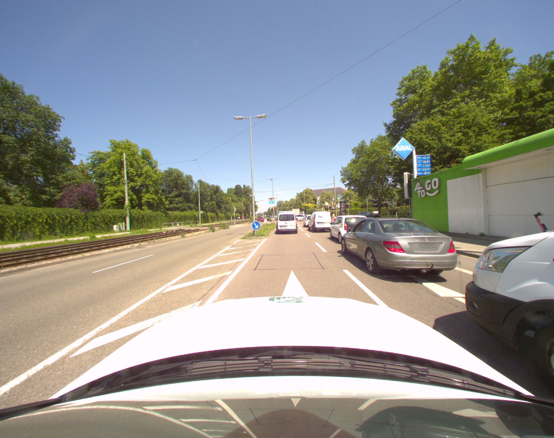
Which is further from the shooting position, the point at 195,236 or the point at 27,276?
the point at 195,236

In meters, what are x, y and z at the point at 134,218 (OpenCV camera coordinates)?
(-20.33, -0.03, 31.53)

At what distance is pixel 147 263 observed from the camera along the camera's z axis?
783 cm

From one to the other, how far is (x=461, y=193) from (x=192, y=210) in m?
53.9

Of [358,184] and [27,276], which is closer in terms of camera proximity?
[27,276]

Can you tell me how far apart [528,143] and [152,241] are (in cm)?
2018

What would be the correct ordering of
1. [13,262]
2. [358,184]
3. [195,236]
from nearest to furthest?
1. [13,262]
2. [195,236]
3. [358,184]

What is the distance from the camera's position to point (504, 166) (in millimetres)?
9297

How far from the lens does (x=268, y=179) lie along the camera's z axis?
137ft

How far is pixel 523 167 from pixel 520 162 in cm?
33

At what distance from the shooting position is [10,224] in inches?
682

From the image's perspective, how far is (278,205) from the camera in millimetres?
39429

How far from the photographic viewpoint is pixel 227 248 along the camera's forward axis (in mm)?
10612

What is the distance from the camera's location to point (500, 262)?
1.99m

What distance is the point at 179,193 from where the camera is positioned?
180ft

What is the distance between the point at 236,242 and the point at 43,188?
92.2ft

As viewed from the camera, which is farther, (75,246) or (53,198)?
(53,198)

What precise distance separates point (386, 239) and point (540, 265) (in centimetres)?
310

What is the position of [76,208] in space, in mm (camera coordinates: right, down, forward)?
(-21029, -1087, 23281)

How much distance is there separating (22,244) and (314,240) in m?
22.0

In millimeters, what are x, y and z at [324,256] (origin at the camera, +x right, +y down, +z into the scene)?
(1733, 1344, 7714)

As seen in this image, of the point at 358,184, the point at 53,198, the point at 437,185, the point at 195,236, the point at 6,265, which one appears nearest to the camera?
the point at 6,265

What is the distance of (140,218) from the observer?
32.9 metres
